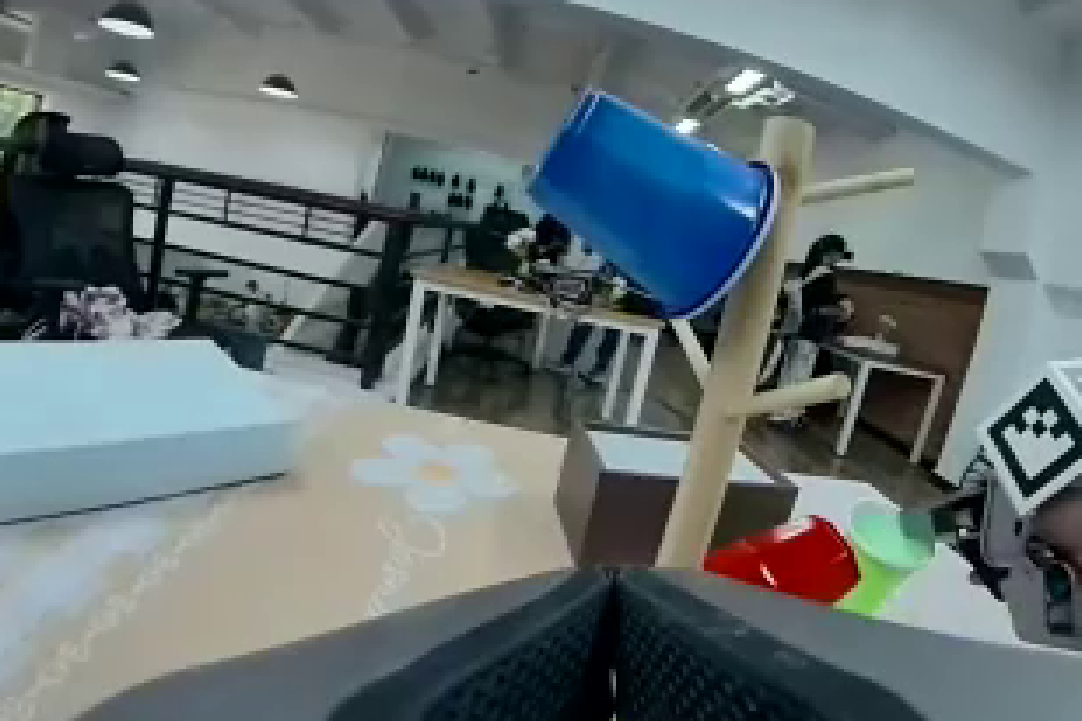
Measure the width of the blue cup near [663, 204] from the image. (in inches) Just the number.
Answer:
1.9
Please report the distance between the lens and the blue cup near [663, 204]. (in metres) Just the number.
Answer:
0.173
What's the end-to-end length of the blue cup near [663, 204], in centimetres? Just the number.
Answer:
7.7
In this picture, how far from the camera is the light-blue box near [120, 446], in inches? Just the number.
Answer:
12.5
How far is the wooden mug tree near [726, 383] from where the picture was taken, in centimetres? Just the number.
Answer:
21.6
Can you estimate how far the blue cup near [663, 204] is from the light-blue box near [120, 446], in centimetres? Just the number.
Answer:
43.5
